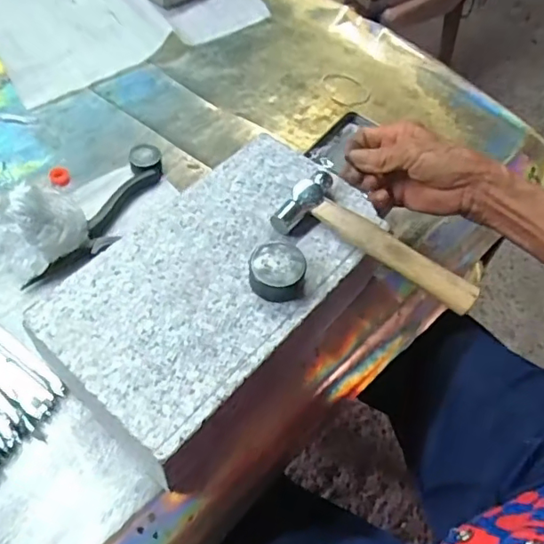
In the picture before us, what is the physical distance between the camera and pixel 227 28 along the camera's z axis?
69.1 cm

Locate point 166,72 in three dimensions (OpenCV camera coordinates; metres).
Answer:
(-0.125, -0.236, 0.636)

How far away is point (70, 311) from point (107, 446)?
10.4cm

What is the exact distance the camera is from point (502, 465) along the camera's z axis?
0.435m

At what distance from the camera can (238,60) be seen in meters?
0.662

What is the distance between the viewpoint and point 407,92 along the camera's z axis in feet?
2.068

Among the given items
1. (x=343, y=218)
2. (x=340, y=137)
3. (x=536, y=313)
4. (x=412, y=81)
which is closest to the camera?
(x=343, y=218)

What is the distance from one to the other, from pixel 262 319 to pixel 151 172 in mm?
241

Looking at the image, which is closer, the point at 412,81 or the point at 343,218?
the point at 343,218

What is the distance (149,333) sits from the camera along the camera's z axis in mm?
354

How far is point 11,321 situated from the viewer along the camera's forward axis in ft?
1.436

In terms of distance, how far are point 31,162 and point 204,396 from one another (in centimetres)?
35.3

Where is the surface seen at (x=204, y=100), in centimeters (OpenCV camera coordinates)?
(-7.7, -19.7, 61.7)

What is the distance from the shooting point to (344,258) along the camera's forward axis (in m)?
0.394

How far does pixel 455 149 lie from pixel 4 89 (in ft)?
1.634

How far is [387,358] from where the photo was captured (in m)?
0.479

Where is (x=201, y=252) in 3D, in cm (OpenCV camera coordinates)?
(-5.2, -1.5, 39.2)

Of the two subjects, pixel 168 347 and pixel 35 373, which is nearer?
pixel 168 347

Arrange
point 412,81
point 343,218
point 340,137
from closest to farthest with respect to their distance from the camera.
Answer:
point 343,218
point 340,137
point 412,81

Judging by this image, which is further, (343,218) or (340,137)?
(340,137)

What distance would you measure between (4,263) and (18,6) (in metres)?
0.438

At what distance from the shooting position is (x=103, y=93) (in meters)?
0.612

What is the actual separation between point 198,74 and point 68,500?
19.04 inches
